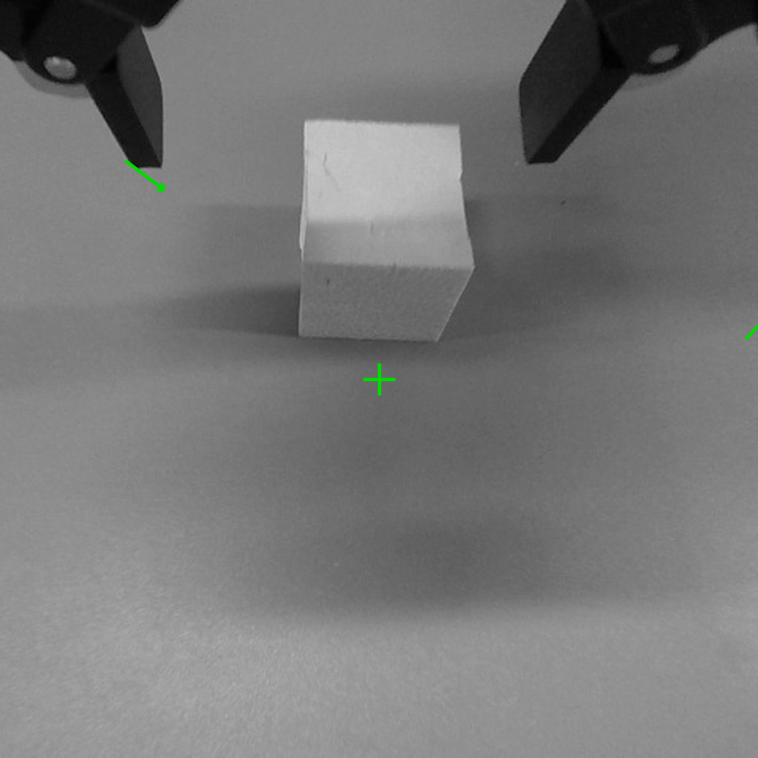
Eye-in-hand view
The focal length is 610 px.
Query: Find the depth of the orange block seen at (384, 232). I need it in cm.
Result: ~21.8 centimeters
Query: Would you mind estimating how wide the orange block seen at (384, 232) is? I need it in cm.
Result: ~6.0 centimeters
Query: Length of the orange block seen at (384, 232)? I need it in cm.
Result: ~8.6 centimeters
